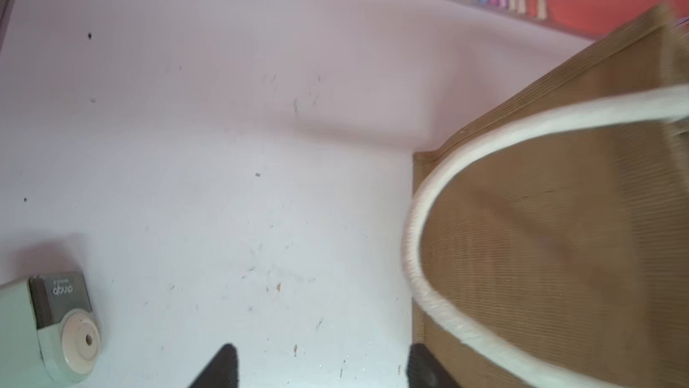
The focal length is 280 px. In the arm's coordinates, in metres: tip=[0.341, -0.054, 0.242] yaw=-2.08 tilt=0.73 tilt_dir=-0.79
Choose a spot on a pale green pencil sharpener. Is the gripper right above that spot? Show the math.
Pale green pencil sharpener: at (29, 338)
Where the gripper would land: (270, 299)
Error right in the picture ≈ -0.181 m
Error up in the picture ≈ -0.017 m
Picture right, in the arm's axes = (cos(yaw), sin(yaw)) = (cos(-2.08), sin(-2.08)) = (-0.487, -0.873)
Picture up, in the arm's axes = (-sin(yaw), cos(yaw)) = (0.873, -0.487)
Move = error right × picture right + error up × picture up = -0.181 × (-0.487, -0.873) + (-0.017) × (0.873, -0.487) = (0.073, 0.166) m
Goal = tip + move = (0.341, -0.054) + (0.073, 0.166) = (0.414, 0.112) m
Distance to move = √(0.073² + 0.166²) = 0.181 m
Lined up (within 0.02 m)? 0.181 ≥ 0.02, so no
